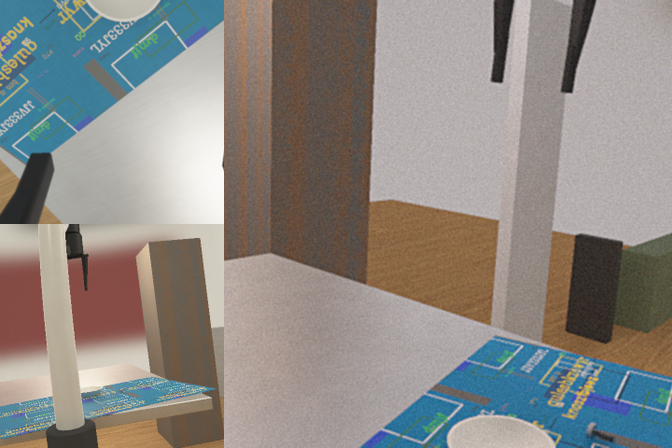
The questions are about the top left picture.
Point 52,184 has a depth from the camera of 53.5 centimeters.
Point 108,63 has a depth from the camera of 43.1 centimeters.
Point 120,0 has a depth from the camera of 38.8 centimeters.
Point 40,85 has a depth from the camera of 44.7 centimeters.
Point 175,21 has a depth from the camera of 40.4 centimeters.
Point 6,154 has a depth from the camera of 50.5 centimeters.
